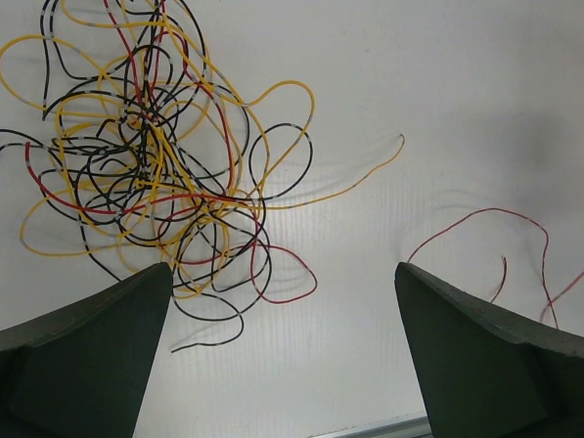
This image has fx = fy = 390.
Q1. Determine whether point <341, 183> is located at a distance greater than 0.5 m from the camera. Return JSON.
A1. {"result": false}

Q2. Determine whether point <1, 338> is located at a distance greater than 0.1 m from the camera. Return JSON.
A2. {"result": false}

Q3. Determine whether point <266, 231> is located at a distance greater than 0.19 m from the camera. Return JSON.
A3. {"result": true}

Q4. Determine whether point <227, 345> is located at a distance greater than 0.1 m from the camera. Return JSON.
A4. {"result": true}

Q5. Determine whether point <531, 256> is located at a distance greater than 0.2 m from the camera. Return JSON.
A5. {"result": true}

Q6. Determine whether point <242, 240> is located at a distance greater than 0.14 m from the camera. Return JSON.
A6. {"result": true}

